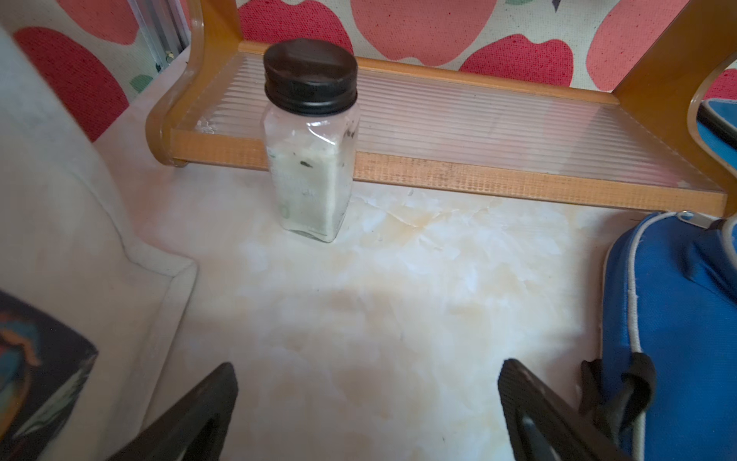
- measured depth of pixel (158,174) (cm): 19.8
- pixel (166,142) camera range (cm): 18.1
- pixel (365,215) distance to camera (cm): 20.2
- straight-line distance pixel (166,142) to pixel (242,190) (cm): 5.8
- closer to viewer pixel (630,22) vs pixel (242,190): pixel (242,190)
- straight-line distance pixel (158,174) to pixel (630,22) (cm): 57.0
